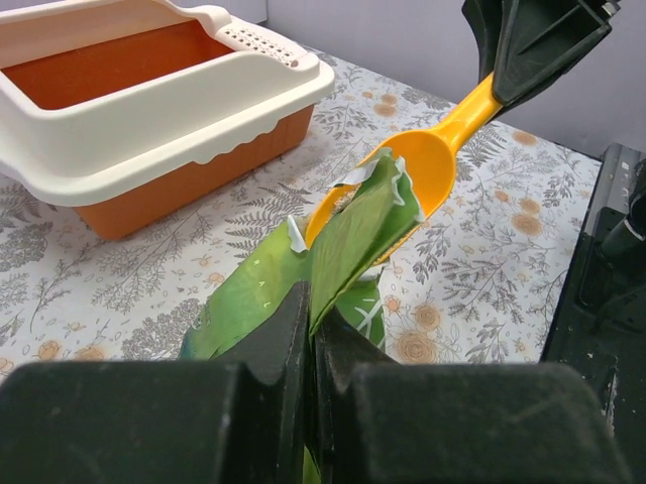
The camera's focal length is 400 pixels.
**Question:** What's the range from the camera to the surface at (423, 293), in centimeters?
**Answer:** Close to 43.7 cm.

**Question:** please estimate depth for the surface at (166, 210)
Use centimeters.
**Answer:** That's 46.2 cm.

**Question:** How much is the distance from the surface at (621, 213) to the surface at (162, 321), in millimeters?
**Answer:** approx 615 mm

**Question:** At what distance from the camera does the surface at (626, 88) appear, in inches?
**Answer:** Roughly 24.1 in.

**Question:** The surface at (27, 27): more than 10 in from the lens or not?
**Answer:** yes

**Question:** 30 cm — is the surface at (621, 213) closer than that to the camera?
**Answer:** no

